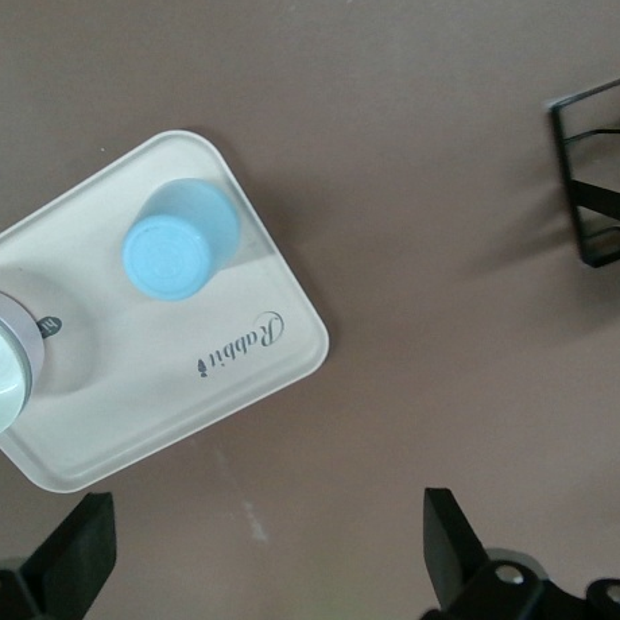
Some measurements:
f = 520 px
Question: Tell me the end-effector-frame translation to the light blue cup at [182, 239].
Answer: Left by 6 cm, up by 9 cm, forward by 16 cm

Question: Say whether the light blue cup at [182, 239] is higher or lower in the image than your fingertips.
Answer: Higher

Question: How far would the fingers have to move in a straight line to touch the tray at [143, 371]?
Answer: ~31 cm

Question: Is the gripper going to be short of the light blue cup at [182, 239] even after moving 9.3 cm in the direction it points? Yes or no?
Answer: Yes

